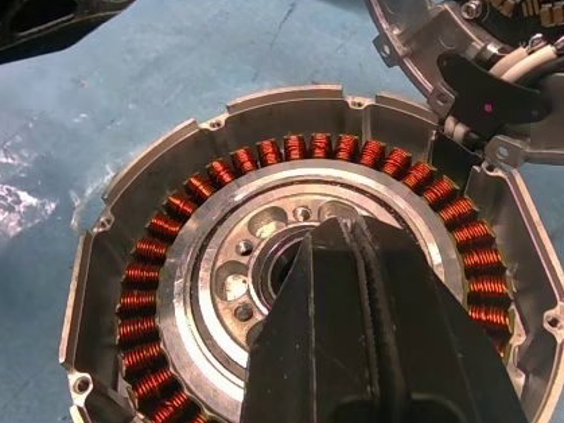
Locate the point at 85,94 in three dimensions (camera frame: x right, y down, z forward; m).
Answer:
(-0.073, -0.043, 0.194)

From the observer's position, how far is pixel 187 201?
126 mm

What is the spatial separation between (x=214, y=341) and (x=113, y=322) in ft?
0.08

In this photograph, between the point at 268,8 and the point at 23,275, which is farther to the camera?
the point at 268,8

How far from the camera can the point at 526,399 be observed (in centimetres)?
9.7

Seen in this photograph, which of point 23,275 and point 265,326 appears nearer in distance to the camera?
point 265,326

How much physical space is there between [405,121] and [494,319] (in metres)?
0.05

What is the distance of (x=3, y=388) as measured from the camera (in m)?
0.14

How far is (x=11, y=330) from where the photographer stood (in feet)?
0.49

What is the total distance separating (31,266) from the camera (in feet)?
0.52

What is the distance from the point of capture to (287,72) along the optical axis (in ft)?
0.61

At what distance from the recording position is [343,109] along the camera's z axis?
131 millimetres

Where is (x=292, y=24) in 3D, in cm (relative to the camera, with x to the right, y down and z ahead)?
(0.4, -7.1, 20.0)

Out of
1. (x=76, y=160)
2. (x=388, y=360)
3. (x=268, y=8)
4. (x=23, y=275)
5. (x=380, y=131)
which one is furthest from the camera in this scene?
(x=268, y=8)

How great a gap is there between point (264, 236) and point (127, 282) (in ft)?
0.10

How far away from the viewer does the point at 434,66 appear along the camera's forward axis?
0.12 meters

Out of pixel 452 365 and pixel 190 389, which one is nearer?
pixel 452 365

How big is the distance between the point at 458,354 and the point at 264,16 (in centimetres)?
17.1

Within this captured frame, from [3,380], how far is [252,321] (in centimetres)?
7.9

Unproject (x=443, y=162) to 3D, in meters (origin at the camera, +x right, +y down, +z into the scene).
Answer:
(0.037, -0.011, 0.123)

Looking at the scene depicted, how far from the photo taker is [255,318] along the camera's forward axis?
10.8cm

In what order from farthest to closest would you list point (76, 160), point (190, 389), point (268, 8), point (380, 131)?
point (268, 8) → point (76, 160) → point (380, 131) → point (190, 389)
